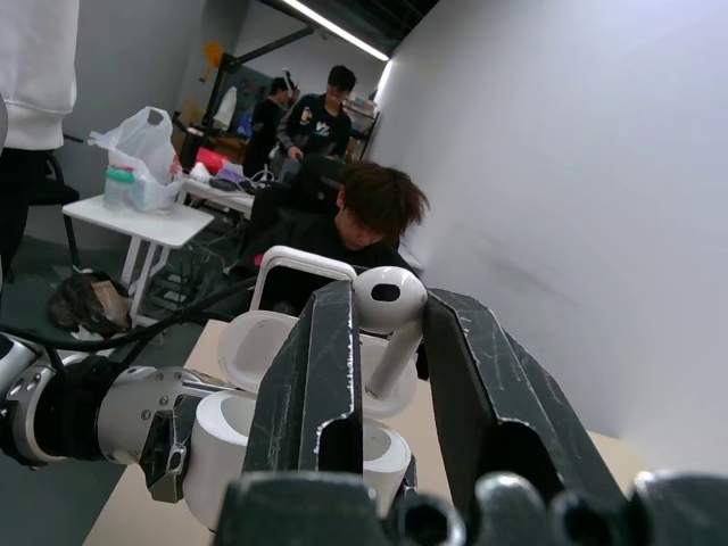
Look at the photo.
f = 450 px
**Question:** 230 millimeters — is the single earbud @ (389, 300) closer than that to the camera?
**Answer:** Yes.

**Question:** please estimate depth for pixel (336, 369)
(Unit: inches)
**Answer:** Around 2.6 inches.

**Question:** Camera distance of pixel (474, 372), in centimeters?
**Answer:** Close to 6.6 centimeters.

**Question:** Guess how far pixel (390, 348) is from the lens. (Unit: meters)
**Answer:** I'd estimate 0.114 meters.

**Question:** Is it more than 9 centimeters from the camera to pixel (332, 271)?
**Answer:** Yes.

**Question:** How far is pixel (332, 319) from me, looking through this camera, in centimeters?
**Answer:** It's about 7.7 centimeters away.

